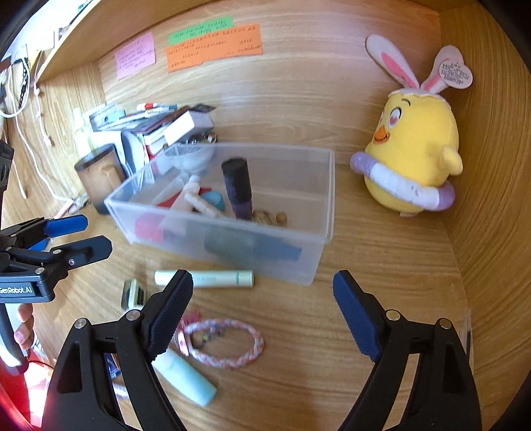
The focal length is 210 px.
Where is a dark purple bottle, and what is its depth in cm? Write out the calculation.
Position in the image: (237, 189)
Endpoints: (226, 191), (250, 187)
Apparent size = √((250 - 226)² + (191 - 187)²) = 24 px
True size ≈ 2.5 cm
Depth = focal length × true size / apparent size = 210 × 2.5 / 24 = 21.9 cm
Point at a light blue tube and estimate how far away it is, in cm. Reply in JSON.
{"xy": [186, 377], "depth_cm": 11.8}
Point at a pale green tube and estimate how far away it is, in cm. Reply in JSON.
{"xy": [212, 278], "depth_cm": 19.1}
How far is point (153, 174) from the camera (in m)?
0.278
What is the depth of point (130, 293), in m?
0.167
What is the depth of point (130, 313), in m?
0.065
